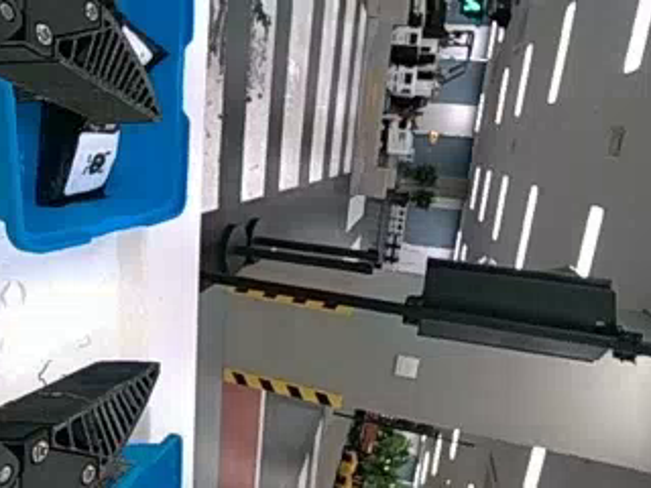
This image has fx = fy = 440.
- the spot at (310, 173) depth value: 4.31 metres.
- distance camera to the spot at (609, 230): 3.75 metres.
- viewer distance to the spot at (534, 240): 5.85 metres.
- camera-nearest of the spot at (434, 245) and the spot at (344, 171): The spot at (344, 171).
